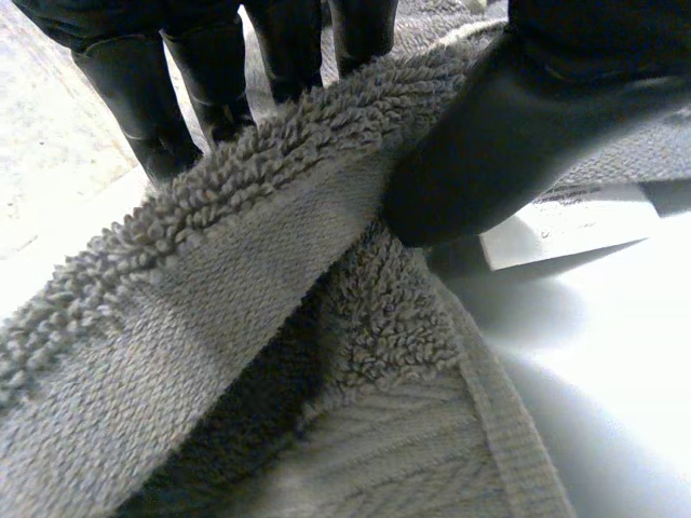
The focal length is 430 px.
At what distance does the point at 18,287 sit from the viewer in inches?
17.63

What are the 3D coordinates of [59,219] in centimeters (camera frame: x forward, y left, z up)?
(55.5, 37.8, 5.7)

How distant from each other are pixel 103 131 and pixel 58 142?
5.5cm

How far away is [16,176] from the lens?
0.520 metres

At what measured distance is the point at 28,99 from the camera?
1.680 feet

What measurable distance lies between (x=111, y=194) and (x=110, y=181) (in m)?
0.041

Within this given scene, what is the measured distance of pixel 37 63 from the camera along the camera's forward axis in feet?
1.673

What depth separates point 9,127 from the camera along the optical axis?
507mm

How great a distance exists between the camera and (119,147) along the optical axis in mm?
583

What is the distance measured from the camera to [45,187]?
0.540m

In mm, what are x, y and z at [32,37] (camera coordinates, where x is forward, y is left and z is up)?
(503, 375, 270)

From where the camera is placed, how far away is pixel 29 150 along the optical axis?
1.715 ft

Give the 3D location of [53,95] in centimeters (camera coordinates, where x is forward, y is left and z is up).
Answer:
(52.6, 36.7, 21.0)

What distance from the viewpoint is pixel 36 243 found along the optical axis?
530 mm
